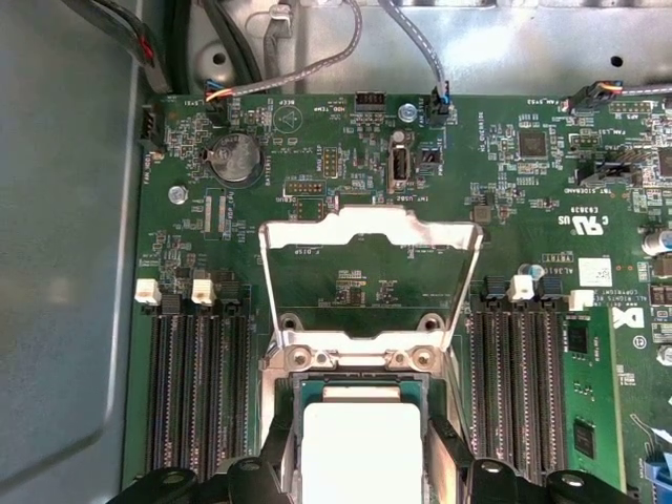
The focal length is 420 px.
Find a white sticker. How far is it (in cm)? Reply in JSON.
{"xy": [593, 268], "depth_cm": 16.5}
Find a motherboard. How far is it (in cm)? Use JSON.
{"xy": [563, 336], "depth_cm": 15.5}
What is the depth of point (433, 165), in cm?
16.6
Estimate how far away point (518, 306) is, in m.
0.154
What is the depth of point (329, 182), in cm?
17.1
